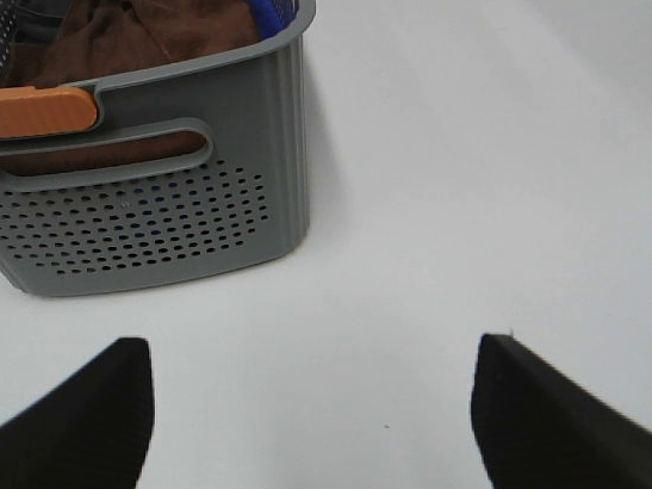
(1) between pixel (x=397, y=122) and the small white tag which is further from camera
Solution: not in view
(2) Point to the orange handle, then give the depth in cm.
Solution: (x=11, y=112), 27.9 centimeters
(3) Verify: pixel (x=535, y=53) has smaller depth from the camera than the grey perforated basket seen at (x=160, y=218). True or false?
Solution: false
